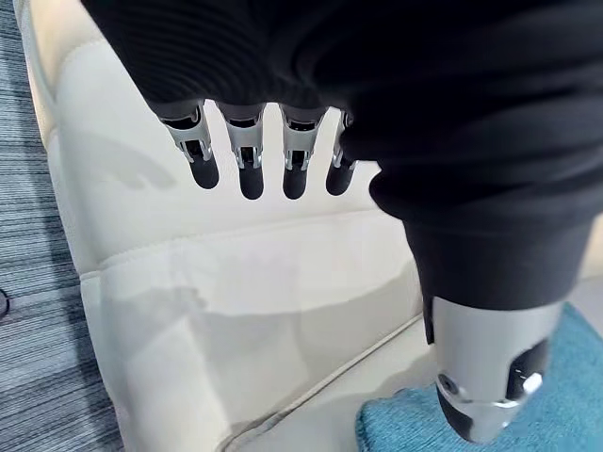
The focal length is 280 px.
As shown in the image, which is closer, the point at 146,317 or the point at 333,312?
the point at 146,317

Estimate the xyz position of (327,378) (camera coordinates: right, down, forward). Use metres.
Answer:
(0.020, 0.151, 0.300)

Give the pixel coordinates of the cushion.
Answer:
(529, 415)

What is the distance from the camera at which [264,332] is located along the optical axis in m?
0.267

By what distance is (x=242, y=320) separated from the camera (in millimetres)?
257

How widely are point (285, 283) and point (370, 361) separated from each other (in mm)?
133

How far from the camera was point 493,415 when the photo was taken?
0.073m

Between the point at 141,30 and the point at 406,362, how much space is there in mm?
343

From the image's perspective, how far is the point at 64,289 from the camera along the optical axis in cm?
50.2

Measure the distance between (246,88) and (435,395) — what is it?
0.239m

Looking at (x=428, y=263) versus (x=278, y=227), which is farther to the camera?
(x=278, y=227)

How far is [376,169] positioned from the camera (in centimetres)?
41.5

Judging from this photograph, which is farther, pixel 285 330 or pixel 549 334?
pixel 285 330

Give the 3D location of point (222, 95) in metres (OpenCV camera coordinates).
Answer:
(-0.025, -0.040, 0.082)

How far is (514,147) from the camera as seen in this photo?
4.8 centimetres

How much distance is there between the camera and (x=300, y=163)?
15.8 centimetres

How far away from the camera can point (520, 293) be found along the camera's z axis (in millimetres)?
58
